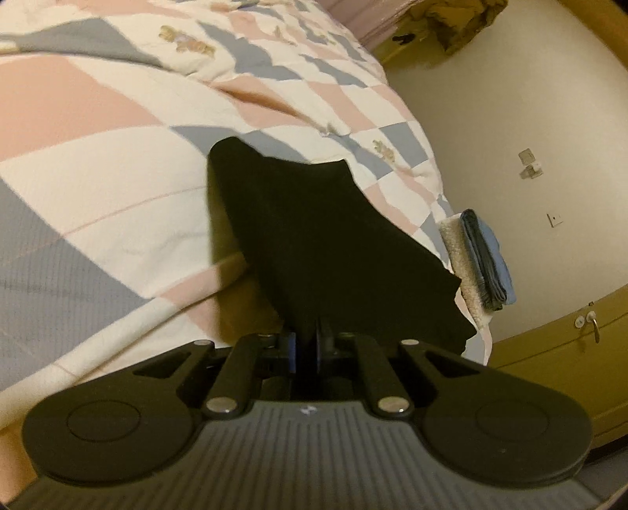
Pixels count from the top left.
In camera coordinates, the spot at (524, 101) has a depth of 126 cm.
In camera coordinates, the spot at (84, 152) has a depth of 13 cm.
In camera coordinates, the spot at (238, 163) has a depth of 20 cm.
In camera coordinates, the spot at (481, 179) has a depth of 150 cm.
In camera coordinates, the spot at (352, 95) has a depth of 58 cm.
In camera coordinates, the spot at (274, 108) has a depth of 36 cm.
